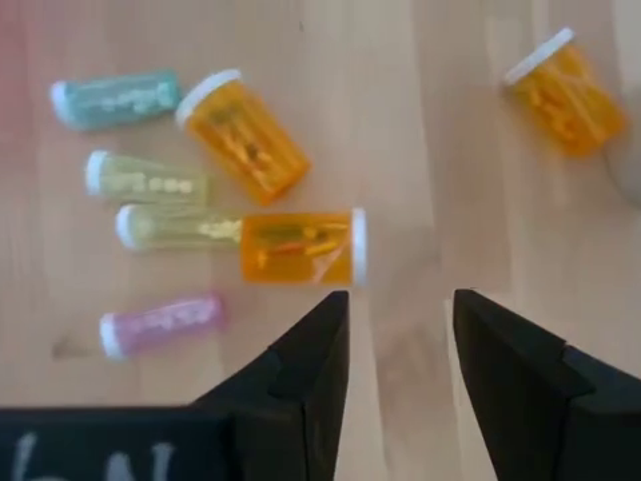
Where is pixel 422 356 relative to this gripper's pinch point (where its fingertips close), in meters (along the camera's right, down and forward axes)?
(0.042, 0.054, 0.157)

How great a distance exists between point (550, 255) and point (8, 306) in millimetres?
330

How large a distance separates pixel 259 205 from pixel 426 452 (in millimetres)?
185

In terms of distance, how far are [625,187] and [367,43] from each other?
0.640ft

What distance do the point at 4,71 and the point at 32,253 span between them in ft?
0.355

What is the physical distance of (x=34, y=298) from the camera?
0.265 m

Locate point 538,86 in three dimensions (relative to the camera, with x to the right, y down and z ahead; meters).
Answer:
(0.131, -0.093, 0.244)

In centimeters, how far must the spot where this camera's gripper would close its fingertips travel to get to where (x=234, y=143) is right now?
16.3

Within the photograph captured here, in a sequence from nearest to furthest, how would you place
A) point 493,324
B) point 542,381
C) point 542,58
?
point 542,381 < point 493,324 < point 542,58

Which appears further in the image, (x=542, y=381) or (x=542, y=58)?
(x=542, y=58)

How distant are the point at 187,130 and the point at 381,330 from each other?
16.2 cm

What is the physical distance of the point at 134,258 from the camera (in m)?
0.266

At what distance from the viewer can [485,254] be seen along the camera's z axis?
0.877 ft

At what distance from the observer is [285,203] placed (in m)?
0.268

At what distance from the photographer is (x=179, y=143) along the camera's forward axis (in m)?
0.269

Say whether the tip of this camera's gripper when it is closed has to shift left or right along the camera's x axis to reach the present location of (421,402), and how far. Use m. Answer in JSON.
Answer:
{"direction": "right", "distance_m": 0.041}

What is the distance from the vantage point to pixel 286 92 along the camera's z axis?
27.1 centimetres

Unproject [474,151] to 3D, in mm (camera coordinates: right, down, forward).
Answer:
(100, -58, 270)

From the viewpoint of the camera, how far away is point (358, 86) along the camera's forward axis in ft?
0.890

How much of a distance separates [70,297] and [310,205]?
0.150 meters

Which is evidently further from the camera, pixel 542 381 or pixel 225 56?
pixel 225 56

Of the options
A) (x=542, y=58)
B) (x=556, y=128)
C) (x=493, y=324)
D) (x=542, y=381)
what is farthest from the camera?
(x=556, y=128)

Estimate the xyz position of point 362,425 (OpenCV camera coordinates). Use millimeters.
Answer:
(26, 114, 263)

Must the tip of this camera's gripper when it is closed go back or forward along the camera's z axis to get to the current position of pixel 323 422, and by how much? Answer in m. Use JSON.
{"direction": "back", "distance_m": 0.026}

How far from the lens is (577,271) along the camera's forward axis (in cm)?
26.7

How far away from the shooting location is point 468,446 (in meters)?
0.262

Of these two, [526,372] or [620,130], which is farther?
[620,130]
